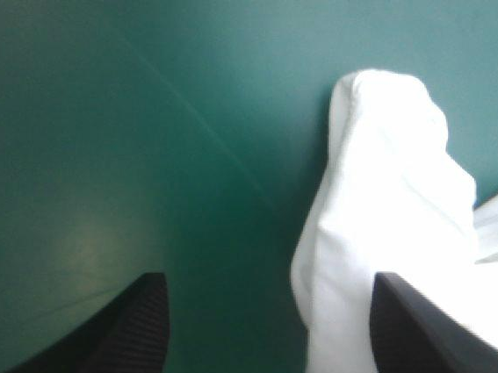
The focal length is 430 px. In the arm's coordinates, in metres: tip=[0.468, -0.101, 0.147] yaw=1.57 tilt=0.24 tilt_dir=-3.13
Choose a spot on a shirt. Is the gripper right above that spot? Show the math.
Shirt: at (386, 227)
Where the gripper would land: (272, 241)
Gap right in the picture ≈ 0.037 m
Gap up in the picture ≈ 0.016 m
Picture right, in the arm's axes = (cos(yaw), sin(yaw)) = (cos(1.57), sin(1.57)) = (0.001, 1.000)
Picture up, in the arm's axes = (-sin(yaw), cos(yaw)) = (-1.000, 0.001)
Move = gap right * picture right + gap up * picture up = 0.037 * (0.001, 1.000) + 0.016 * (-1.000, 0.001) = (-0.016, 0.037) m
Goal = tip + move = (0.468, -0.101) + (-0.016, 0.037) = (0.452, -0.064) m
Length of the move = sqrt((-0.016)^2 + 0.037^2) = 0.040 m
Lined up (within 0.02 m)? 0.040 >= 0.02, so no
